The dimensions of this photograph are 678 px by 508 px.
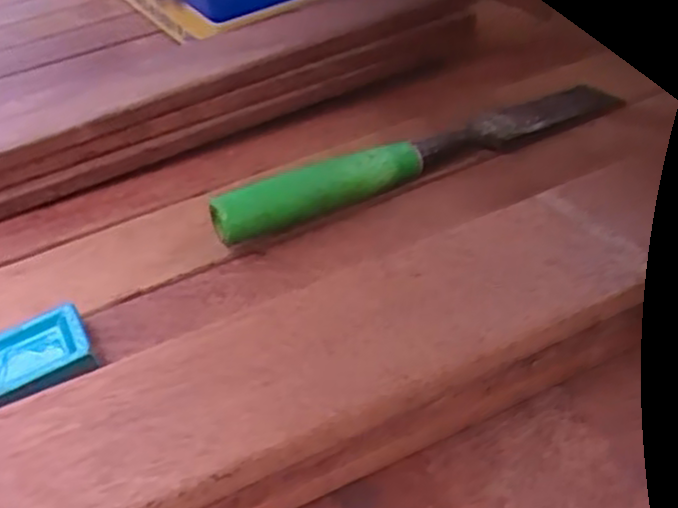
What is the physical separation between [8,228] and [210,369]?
21.2 centimetres

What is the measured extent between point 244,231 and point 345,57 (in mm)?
161

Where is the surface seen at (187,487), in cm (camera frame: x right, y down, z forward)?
(-4.3, 6.6, 20.6)

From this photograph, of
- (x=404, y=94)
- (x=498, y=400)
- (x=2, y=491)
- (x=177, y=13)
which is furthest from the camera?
(x=177, y=13)

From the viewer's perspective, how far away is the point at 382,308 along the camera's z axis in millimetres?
257

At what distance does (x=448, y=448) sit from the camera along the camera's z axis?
24.8 centimetres

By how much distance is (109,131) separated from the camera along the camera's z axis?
41.2cm

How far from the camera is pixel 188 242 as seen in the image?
361 millimetres

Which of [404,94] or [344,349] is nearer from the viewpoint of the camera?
[344,349]

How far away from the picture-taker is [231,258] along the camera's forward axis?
1.138 feet

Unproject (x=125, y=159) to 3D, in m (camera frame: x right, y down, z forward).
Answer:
(-0.124, -0.055, 0.421)

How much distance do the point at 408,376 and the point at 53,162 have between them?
0.889 feet

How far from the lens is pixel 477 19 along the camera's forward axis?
1.596ft

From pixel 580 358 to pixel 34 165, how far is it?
1.005 ft

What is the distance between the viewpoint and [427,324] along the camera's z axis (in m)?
0.248

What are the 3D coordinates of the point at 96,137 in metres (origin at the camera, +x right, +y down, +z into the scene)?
(-0.137, -0.066, 0.410)

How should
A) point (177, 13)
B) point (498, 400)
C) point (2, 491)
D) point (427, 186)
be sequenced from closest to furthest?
point (2, 491)
point (498, 400)
point (427, 186)
point (177, 13)

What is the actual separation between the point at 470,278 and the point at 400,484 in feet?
0.250

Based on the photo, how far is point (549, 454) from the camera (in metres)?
0.240

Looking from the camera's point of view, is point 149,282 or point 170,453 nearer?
point 170,453

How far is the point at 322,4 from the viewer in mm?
512

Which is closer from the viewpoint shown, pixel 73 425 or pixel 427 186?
pixel 73 425

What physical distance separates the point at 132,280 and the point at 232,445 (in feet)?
0.497
